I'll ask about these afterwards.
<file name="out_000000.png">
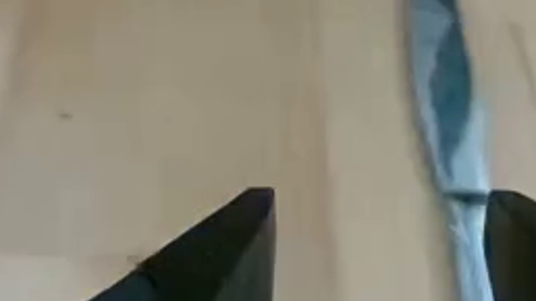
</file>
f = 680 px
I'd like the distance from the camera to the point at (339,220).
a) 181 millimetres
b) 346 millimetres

a) 181 millimetres

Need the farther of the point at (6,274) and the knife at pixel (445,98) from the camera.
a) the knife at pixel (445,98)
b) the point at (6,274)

a) the knife at pixel (445,98)

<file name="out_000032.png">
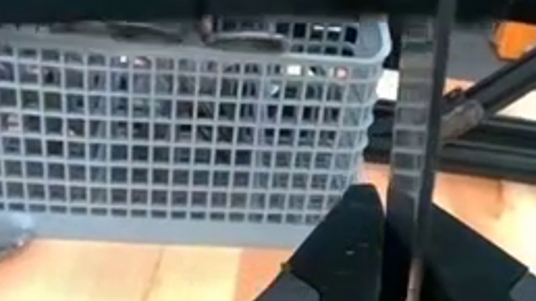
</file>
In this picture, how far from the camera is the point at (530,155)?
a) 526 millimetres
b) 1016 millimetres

a) 526 millimetres

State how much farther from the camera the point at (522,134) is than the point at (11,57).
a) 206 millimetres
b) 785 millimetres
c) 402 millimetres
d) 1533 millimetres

a) 206 millimetres

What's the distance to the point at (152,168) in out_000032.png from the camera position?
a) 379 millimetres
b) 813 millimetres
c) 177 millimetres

a) 379 millimetres

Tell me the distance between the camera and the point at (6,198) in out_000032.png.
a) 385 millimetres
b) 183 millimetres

a) 385 millimetres

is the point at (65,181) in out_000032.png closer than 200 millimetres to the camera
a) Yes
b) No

b) No

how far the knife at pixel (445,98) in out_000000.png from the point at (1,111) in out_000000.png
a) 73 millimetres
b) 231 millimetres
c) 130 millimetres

c) 130 millimetres

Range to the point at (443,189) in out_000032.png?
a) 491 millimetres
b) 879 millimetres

a) 491 millimetres

